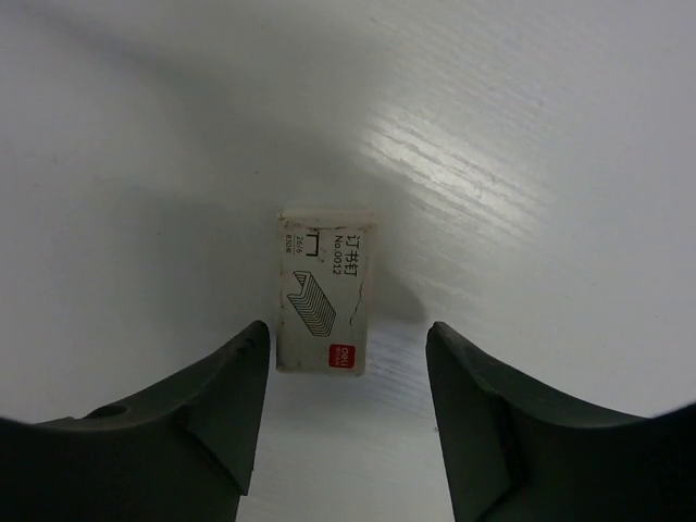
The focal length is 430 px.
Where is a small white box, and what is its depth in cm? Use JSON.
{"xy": [327, 245], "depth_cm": 13.0}
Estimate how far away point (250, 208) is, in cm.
13.9
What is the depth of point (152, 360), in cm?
15.3
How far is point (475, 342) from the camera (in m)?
0.161
